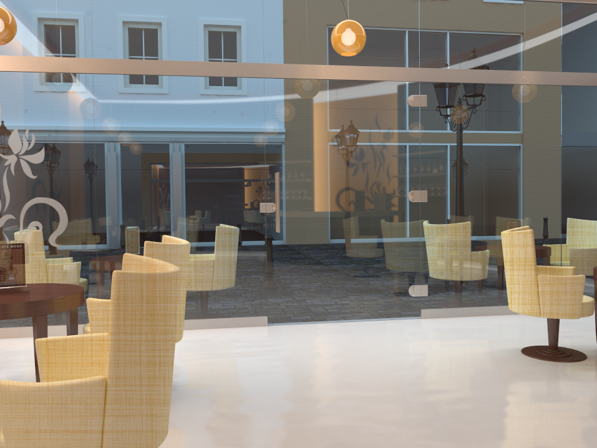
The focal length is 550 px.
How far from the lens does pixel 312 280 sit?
5680 millimetres

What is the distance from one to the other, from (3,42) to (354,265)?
3.73 m

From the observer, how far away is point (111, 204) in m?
5.32

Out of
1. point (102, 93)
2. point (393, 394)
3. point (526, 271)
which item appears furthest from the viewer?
point (102, 93)

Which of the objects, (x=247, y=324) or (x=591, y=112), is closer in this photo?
(x=247, y=324)

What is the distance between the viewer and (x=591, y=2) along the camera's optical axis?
20.0 ft

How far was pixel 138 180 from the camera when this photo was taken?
5.35 meters

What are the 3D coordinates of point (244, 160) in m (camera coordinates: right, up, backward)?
(-0.54, 0.64, -5.52)

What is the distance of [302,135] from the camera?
5.62m

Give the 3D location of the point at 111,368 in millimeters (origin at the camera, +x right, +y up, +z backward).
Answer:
(-596, -460, -1758)

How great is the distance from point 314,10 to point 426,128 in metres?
1.68

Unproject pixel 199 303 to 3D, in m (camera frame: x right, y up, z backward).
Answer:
(-0.98, -0.79, -5.49)

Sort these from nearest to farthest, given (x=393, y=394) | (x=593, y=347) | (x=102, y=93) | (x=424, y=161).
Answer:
(x=393, y=394)
(x=593, y=347)
(x=102, y=93)
(x=424, y=161)

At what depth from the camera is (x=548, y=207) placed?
20.0 ft

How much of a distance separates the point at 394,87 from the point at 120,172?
2902 mm

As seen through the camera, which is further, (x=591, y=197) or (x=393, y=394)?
(x=591, y=197)

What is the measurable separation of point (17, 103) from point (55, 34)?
29.5 inches

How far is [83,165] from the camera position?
526 cm

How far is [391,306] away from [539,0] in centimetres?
367

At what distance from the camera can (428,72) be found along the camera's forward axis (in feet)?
19.1

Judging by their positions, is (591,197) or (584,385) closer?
(584,385)

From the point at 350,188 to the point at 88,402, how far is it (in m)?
4.26

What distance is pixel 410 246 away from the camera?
585 centimetres
